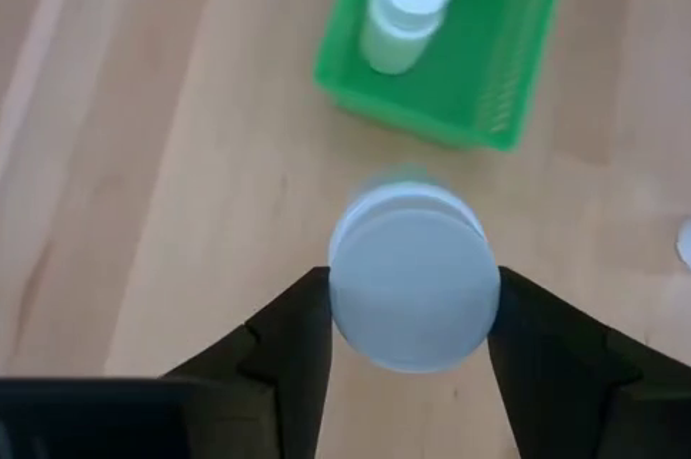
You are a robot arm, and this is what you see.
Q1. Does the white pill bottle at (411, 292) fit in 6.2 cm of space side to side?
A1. Yes.

